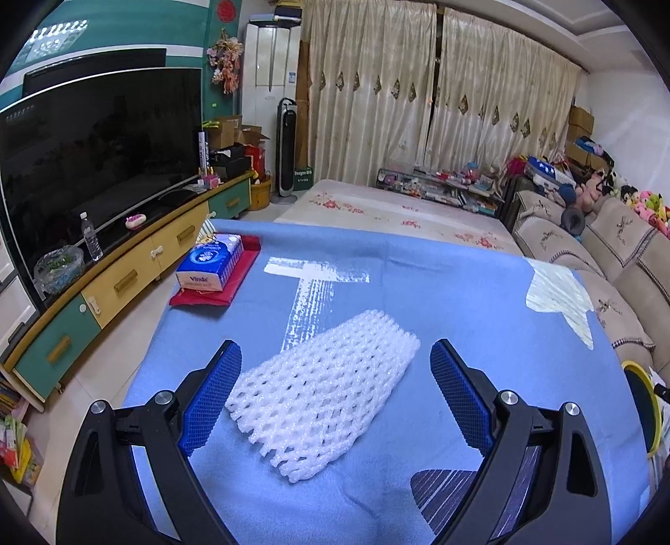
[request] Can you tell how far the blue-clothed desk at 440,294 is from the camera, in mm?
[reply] 267
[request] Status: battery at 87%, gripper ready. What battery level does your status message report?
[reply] 87%
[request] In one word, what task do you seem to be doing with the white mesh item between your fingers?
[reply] Grasping
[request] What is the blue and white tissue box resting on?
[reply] A red item on the table
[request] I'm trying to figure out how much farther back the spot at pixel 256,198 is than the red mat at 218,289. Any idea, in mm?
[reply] 1786
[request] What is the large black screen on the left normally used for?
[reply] It is normally used for watching shows and videos.
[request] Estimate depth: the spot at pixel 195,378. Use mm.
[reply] 77
